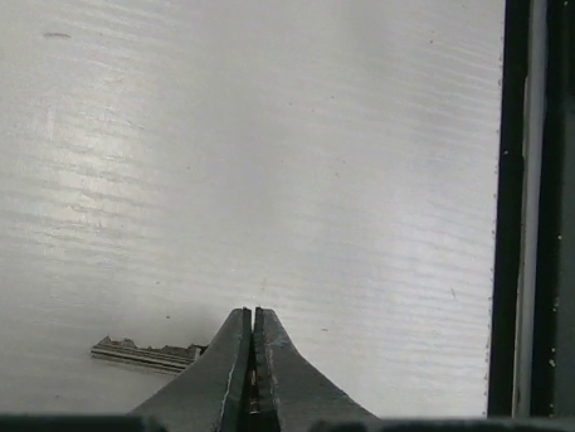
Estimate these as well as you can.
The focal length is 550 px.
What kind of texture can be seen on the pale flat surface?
It has faint, wavy, grain-like lines running across it.
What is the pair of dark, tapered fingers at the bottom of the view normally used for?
They are normally used for gripping and picking things up.
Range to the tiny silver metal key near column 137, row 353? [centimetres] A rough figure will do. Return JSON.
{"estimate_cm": 15}
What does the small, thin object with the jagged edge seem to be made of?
It seems to be made of metal.
